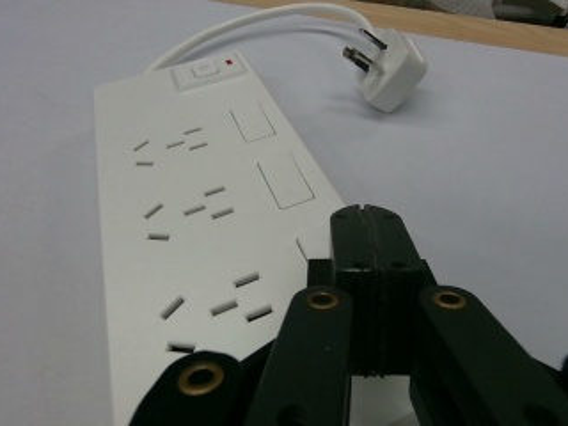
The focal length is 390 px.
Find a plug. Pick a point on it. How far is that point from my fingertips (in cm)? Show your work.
Where the fingertips would meet: pixel (358, 235), depth ~ 11.2 cm
Plug: pixel (394, 68), depth ~ 19.7 cm
Ahead = object depth - fingertip depth = 19.7 - 11.2 = 8.5 cm
Right of the fingertips ~ 2.5 cm
Down from the fingertips ~ -8.0 cm
Distance = sqrt(ahead**2 + right**2 + down**2) = sqrt(8.5**2 + 2.5**2 + (-8.0)**2) = 11.9 cm
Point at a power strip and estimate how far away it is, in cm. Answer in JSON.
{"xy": [219, 199], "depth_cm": 14.4}
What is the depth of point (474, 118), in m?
0.21
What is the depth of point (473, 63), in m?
0.25
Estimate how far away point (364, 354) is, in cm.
7.9
